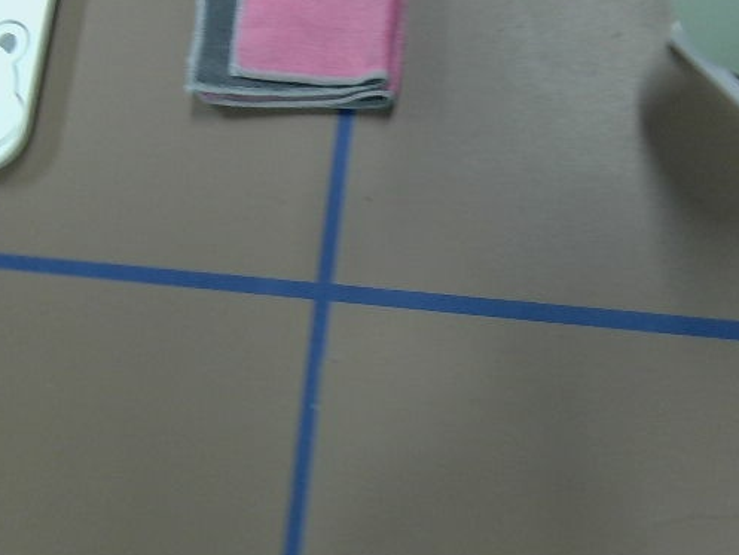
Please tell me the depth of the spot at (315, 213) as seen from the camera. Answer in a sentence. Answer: The distance from the camera to the spot at (315, 213) is 409 mm.
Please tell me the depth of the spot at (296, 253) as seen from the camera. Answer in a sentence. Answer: The distance from the camera to the spot at (296, 253) is 407 mm.
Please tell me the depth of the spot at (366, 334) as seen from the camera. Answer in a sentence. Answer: The distance from the camera to the spot at (366, 334) is 390 mm.
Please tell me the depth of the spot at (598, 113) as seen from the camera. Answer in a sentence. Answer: The distance from the camera to the spot at (598, 113) is 383 mm.
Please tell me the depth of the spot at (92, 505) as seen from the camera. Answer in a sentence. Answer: The distance from the camera to the spot at (92, 505) is 408 mm.
